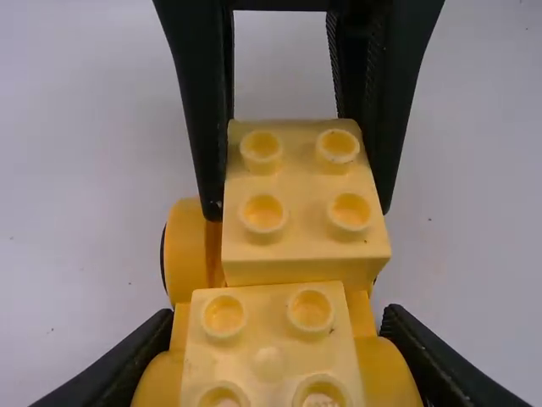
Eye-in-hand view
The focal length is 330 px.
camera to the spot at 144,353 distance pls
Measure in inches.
~3 in
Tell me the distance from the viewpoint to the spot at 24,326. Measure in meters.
~0.11 m
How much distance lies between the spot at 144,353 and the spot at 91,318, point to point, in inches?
~2 in
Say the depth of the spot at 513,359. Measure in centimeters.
~10 cm
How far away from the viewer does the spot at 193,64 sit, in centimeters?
~6 cm
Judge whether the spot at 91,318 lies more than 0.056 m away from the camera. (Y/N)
Y
